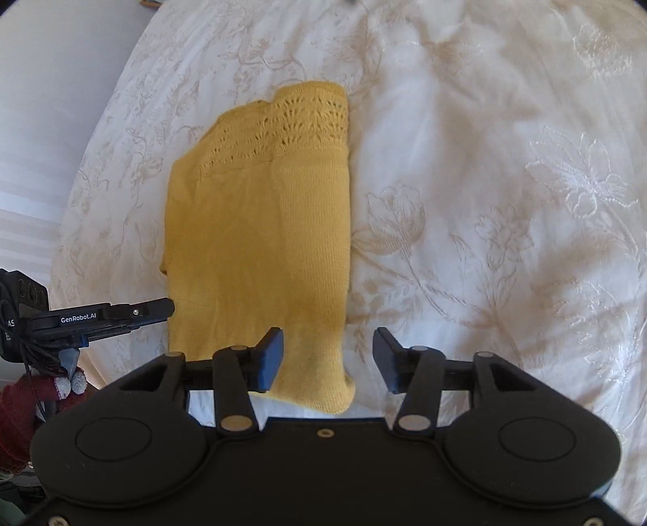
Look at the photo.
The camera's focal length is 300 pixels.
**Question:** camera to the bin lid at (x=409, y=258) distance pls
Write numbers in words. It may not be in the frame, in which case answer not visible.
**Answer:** not visible

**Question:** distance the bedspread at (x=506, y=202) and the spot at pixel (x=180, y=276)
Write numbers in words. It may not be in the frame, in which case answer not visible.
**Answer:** eleven inches

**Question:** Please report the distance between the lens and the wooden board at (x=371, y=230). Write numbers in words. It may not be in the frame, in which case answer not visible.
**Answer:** not visible

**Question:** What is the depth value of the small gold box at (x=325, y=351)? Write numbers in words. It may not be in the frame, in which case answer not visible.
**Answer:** not visible

